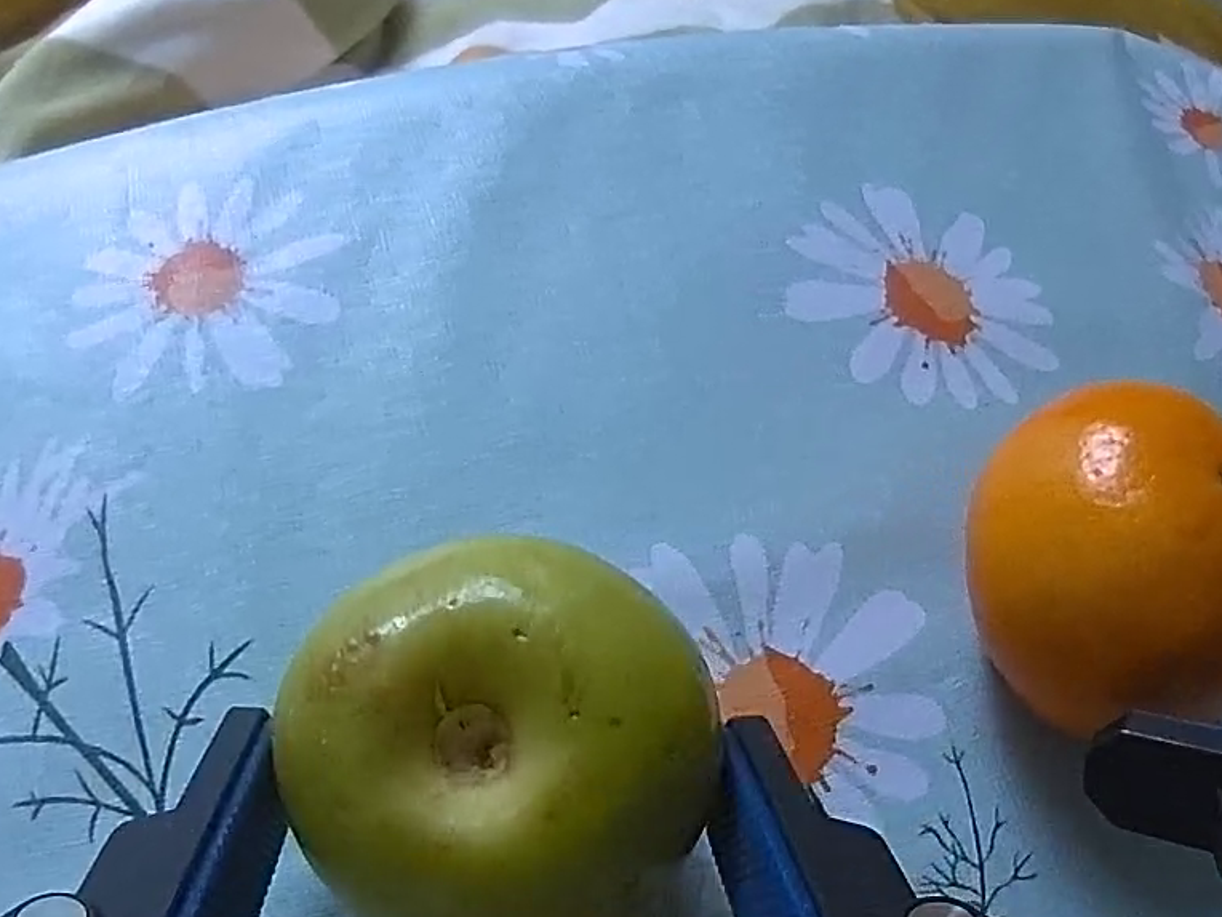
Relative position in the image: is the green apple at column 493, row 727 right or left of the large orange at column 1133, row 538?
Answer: left
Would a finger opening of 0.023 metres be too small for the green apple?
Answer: yes
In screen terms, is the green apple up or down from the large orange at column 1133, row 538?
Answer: down
